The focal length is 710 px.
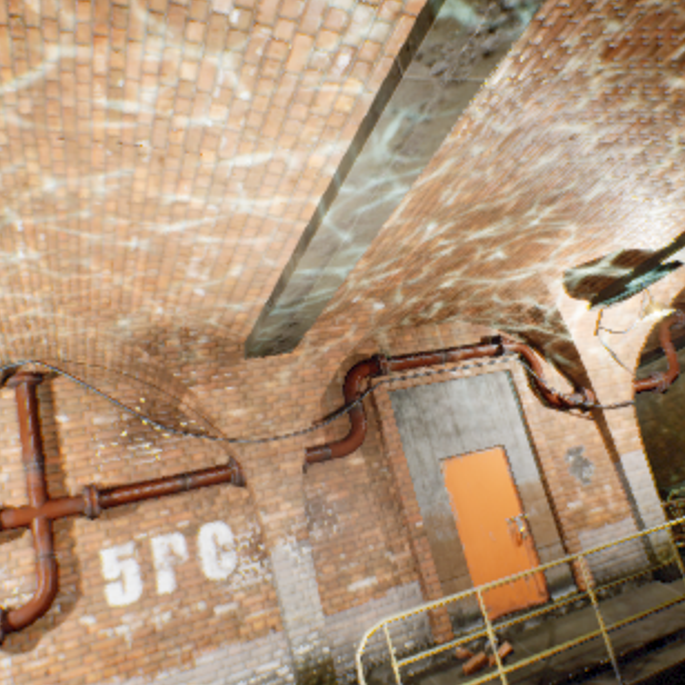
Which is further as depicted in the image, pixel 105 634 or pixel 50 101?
pixel 105 634

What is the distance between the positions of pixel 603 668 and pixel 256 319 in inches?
213

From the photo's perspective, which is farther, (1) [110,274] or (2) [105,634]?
(2) [105,634]

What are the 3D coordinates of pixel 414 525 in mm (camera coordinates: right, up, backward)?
(962, -2324, -9067)

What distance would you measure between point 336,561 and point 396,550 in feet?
2.63

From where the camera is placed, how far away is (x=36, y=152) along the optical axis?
15.3 ft

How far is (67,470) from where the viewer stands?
8.30m

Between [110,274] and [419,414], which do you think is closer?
[110,274]

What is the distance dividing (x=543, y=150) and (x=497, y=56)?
232 centimetres

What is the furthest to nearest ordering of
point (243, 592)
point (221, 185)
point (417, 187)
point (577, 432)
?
point (577, 432) > point (243, 592) > point (417, 187) > point (221, 185)

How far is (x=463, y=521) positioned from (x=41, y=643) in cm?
501

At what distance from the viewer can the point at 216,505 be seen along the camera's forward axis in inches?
339

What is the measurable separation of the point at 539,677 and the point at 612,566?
2.67 meters

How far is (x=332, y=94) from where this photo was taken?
428 cm

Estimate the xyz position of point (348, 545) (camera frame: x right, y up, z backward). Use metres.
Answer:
(0.12, -2.50, -8.90)

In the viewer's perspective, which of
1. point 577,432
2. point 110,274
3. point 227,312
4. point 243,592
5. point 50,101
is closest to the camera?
point 50,101

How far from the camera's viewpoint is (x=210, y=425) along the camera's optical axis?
8655mm

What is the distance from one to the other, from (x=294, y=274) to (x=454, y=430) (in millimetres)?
4444

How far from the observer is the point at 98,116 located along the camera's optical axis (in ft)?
14.5

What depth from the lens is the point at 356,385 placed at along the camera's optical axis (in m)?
9.50

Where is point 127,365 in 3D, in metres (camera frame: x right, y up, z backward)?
(-2.34, -0.25, -8.22)

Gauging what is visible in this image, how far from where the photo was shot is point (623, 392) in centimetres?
1063

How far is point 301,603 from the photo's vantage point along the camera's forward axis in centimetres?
833
